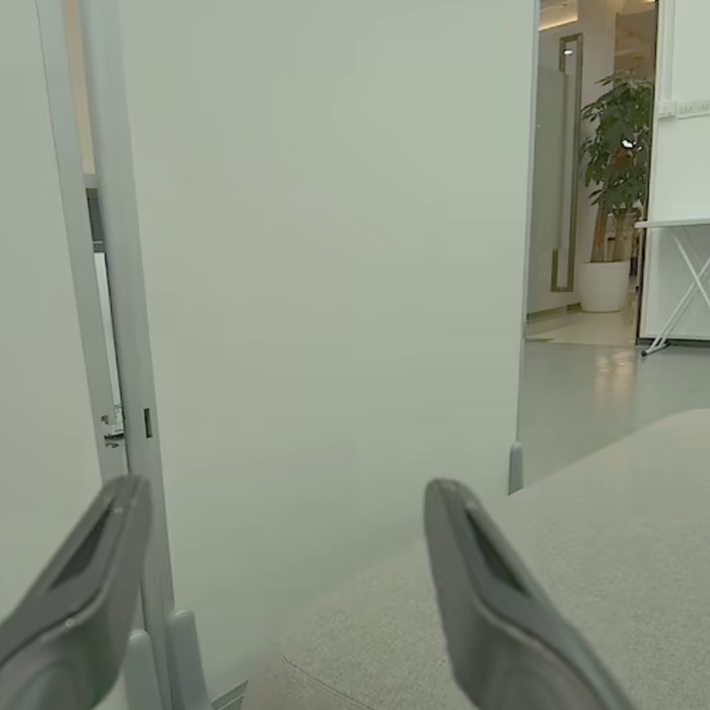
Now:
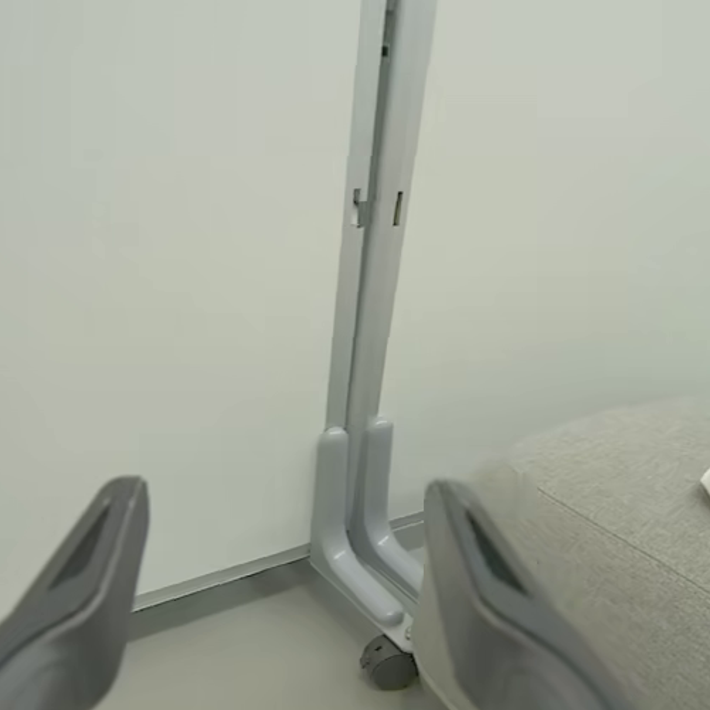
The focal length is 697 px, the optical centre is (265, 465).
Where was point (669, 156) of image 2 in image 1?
[381, 325]
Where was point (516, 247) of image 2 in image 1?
[268, 429]
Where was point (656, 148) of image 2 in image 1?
[368, 321]
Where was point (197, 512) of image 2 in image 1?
out of view
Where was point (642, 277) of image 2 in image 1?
[388, 423]
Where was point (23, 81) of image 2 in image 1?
out of view
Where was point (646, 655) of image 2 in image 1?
out of view
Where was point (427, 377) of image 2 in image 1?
[215, 559]
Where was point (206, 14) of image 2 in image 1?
out of view
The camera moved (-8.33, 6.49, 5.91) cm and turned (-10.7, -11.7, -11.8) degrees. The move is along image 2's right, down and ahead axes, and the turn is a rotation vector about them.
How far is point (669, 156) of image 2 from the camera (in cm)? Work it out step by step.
Match in image 1: (381, 325)
Lens distortion: too large to triangulate
Depth ≈ 90.4 cm
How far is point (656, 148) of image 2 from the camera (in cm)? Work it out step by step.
Match in image 1: (368, 321)
Lens distortion: too large to triangulate
Depth ≈ 88.5 cm
